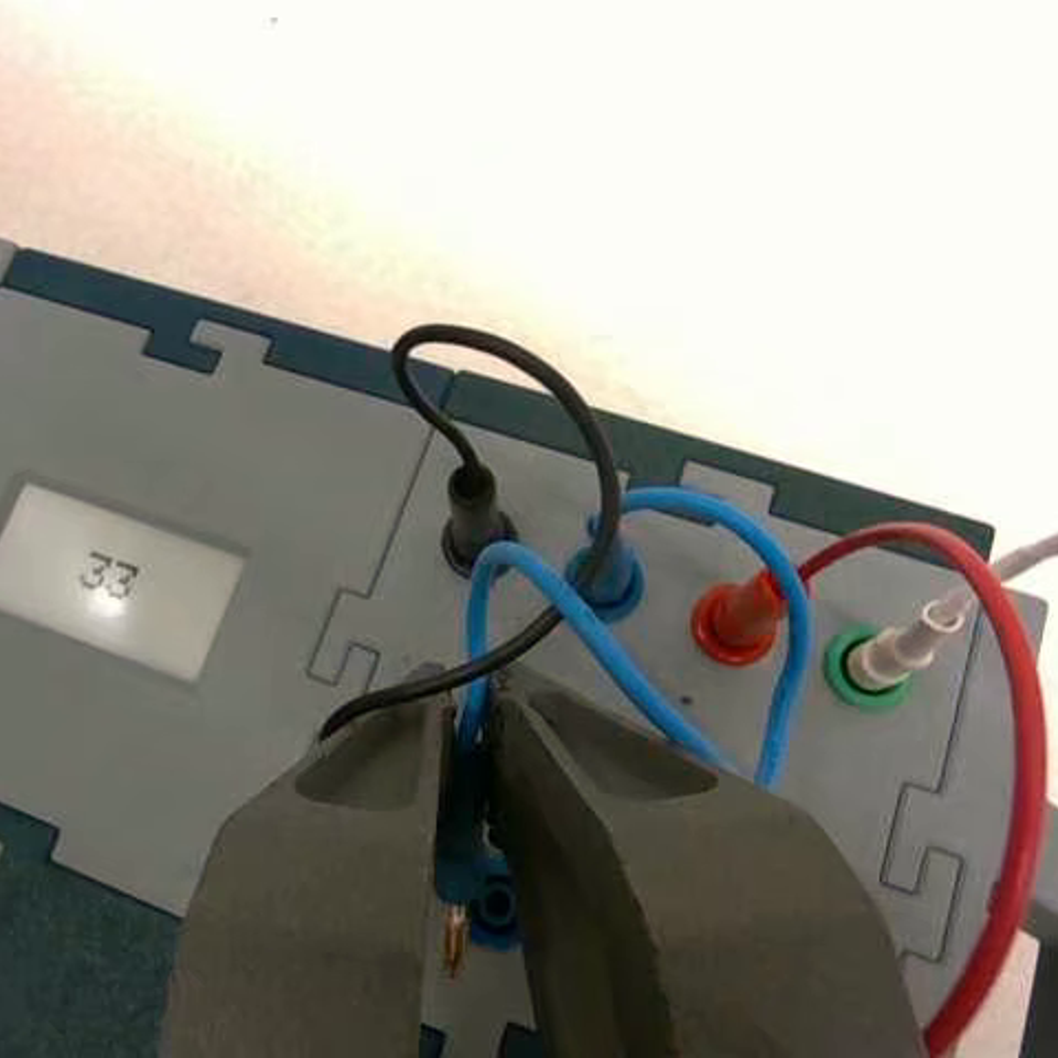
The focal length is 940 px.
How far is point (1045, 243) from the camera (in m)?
0.272
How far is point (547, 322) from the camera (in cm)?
28.2
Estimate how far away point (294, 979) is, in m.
0.069
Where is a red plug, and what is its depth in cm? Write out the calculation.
Position in the image: (739, 607)
Opposite edges: (728, 584), (750, 662)
Span in pixels = √((750 − 728)² + (662 − 584)²) = 81 px
True span ≈ 1.4 cm
Depth = focal length × true span ÷ span in pixels = 940 × 1.4 ÷ 81 = 16.2 cm
